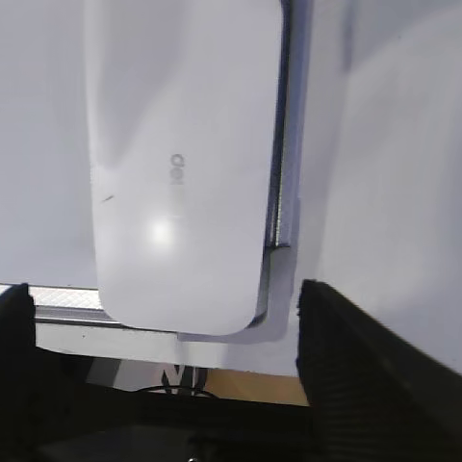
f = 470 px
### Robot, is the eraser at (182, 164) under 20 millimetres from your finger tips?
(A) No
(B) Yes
(A) No

